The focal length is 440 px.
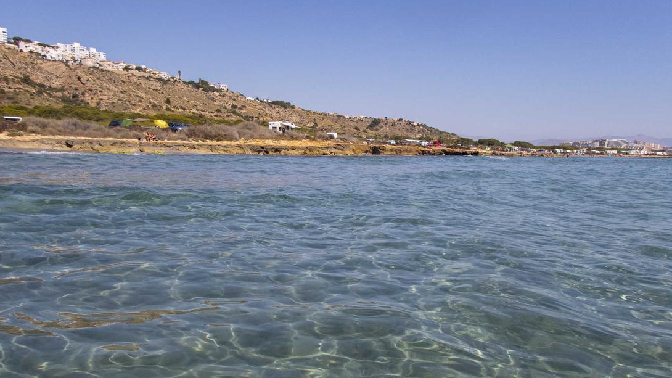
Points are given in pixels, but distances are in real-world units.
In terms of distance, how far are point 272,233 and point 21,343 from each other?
4.79 meters

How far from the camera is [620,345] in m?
4.06

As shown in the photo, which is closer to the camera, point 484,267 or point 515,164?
point 484,267

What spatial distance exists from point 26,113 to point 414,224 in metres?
53.0

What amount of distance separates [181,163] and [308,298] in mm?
23087

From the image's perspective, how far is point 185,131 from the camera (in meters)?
47.3

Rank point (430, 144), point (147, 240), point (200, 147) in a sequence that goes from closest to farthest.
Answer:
point (147, 240) < point (200, 147) < point (430, 144)

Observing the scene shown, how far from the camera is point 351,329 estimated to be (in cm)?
425

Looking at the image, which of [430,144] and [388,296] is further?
[430,144]

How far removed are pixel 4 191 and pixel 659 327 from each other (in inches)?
571

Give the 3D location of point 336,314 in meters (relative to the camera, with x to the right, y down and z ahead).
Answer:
(0.01, 1.33, 4.62)

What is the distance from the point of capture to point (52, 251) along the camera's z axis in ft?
21.9

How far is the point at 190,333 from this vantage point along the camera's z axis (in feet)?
13.4

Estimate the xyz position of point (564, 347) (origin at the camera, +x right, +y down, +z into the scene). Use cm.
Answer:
(213, 148, 399)

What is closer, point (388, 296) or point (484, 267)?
point (388, 296)

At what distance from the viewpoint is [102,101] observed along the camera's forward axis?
237 ft

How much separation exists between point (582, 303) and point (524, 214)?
261 inches

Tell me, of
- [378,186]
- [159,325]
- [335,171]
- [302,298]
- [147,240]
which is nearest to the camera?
[159,325]

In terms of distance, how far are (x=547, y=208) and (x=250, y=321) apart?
10.9 metres

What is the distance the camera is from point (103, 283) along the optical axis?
209 inches

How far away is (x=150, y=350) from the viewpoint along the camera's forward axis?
3.73 meters

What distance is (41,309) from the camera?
14.8 ft

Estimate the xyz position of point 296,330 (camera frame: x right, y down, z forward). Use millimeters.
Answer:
(-381, 1368, 4201)
